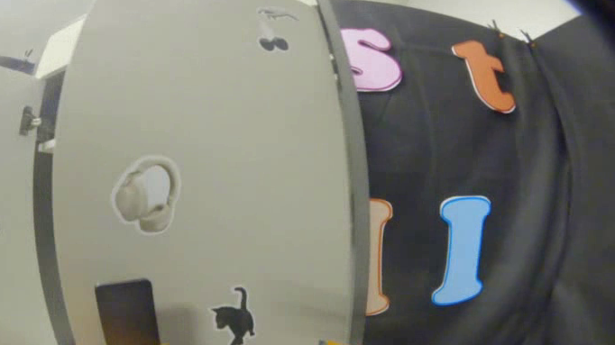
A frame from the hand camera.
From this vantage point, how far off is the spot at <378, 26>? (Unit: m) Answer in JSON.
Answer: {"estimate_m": 0.72}
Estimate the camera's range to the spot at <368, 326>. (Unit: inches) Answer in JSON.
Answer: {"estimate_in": 25}
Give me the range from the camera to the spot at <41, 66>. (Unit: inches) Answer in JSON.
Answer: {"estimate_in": 13}
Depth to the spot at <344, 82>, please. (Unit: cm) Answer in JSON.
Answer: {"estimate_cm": 32}
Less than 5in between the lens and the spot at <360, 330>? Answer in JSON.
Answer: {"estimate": false}
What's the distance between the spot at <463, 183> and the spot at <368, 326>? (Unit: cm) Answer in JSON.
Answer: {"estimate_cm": 48}
